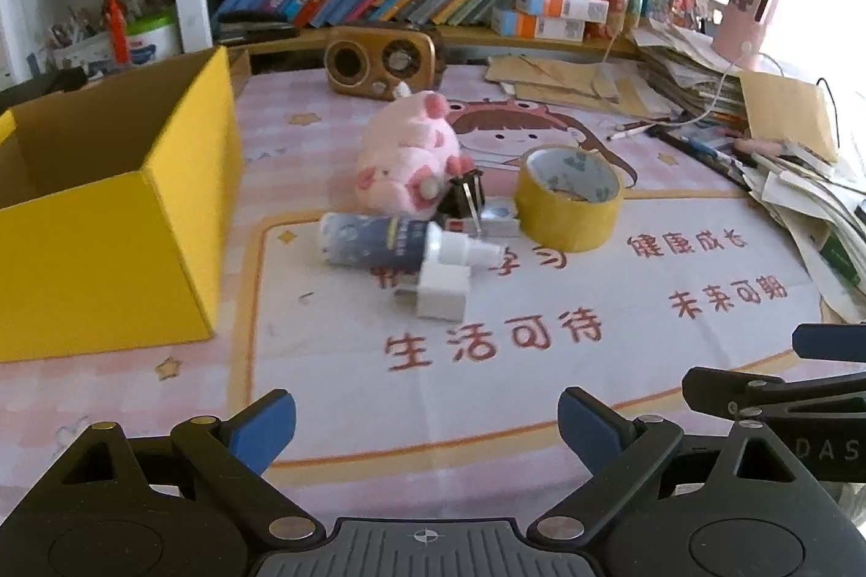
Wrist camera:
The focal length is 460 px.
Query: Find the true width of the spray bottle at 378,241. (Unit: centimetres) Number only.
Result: 3.3
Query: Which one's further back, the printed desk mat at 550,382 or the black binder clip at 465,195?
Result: black binder clip
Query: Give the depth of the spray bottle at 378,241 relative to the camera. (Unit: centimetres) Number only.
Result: 27.3
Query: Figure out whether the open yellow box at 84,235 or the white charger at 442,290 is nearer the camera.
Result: open yellow box
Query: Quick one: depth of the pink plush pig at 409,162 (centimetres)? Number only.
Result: 28.6
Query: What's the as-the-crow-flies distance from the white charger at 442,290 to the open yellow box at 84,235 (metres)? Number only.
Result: 0.192
